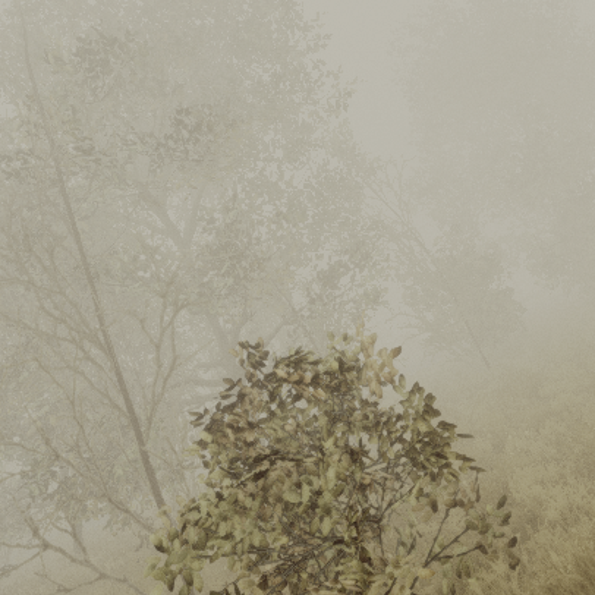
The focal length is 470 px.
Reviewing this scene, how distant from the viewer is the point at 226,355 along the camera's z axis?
16.1 m

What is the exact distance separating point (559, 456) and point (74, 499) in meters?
7.24

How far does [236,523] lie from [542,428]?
6601 millimetres

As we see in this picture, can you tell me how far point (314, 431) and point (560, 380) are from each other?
8.41 metres

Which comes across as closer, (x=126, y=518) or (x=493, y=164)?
(x=126, y=518)

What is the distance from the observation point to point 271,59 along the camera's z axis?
13.8m

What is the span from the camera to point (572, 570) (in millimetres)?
4040

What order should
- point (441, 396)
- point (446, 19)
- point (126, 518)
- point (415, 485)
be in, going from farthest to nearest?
point (446, 19) > point (441, 396) > point (126, 518) > point (415, 485)

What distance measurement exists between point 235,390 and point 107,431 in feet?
12.8

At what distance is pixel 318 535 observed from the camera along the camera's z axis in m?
4.91

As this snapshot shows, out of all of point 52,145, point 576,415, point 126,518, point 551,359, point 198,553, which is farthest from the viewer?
point 551,359

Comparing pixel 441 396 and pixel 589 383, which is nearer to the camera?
pixel 589 383

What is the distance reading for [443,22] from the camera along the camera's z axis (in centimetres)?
2349

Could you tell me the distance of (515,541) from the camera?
490 cm

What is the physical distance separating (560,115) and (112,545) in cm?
3066

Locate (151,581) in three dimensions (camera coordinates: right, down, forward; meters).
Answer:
(-3.01, 5.75, 10.52)

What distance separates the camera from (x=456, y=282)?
2064cm

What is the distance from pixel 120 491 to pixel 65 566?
4.60m

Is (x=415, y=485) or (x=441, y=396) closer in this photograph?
(x=415, y=485)

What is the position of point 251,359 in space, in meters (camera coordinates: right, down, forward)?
(-0.50, 0.64, 5.25)

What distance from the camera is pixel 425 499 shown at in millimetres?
4733

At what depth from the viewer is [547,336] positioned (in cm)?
1980

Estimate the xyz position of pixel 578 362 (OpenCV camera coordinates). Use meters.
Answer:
(7.68, 1.69, 13.01)
